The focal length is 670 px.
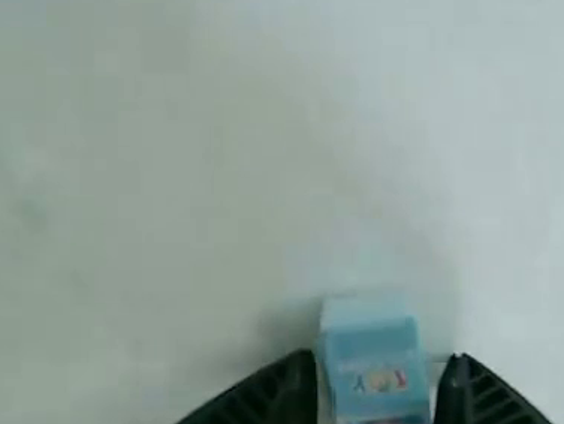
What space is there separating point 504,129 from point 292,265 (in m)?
0.047

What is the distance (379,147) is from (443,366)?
0.046 meters

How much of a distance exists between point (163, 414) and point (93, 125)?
2.23 inches

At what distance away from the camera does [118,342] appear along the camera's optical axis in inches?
5.20

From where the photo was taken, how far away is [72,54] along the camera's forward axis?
0.123 metres

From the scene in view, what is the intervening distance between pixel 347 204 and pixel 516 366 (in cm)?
4.8

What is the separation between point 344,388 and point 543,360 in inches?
1.72

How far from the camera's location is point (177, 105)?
124mm

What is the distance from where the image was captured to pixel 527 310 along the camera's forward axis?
12.9 centimetres

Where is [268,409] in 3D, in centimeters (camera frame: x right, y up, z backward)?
(-0.2, -3.2, -10.9)

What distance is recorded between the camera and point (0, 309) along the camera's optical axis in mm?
132

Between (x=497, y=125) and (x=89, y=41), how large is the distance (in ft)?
0.242

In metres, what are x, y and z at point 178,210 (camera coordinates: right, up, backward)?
(-0.019, 0.000, -0.128)

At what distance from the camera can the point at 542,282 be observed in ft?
0.419

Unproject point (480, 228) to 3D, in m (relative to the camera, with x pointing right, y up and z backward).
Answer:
(0.038, -0.003, -0.126)

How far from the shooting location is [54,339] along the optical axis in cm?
13.2

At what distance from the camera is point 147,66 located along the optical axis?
4.85 inches

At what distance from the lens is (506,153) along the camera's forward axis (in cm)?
12.4
